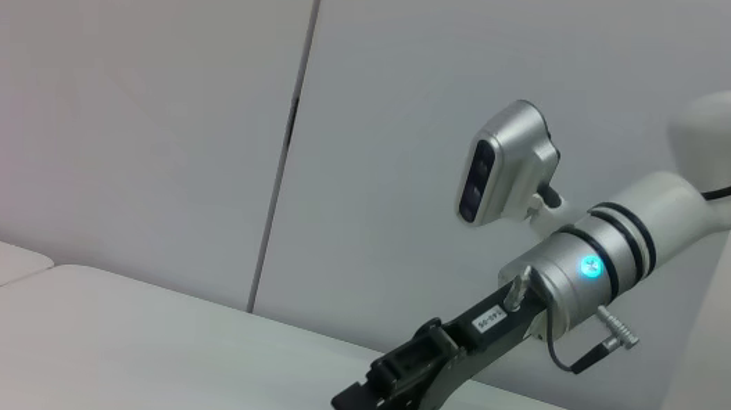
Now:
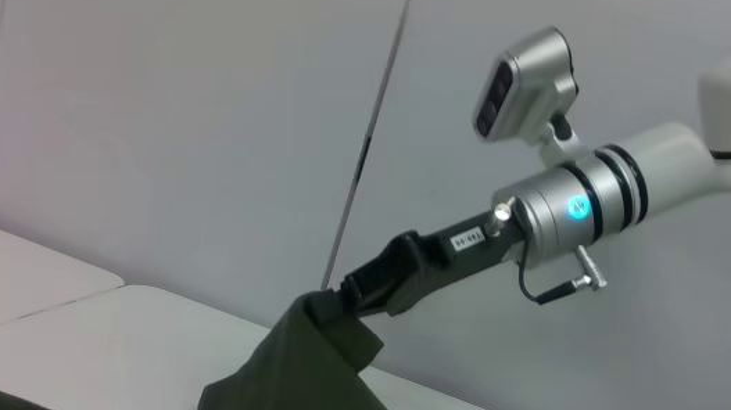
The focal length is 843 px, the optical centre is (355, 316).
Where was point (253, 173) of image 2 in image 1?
[179, 142]
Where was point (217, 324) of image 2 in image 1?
[153, 300]
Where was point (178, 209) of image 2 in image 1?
[104, 184]
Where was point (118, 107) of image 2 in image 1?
[32, 80]
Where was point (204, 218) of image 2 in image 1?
[132, 191]
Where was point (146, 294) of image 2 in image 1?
[78, 274]
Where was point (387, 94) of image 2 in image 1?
[312, 53]
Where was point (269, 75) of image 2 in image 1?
[188, 39]
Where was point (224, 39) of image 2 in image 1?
[138, 3]
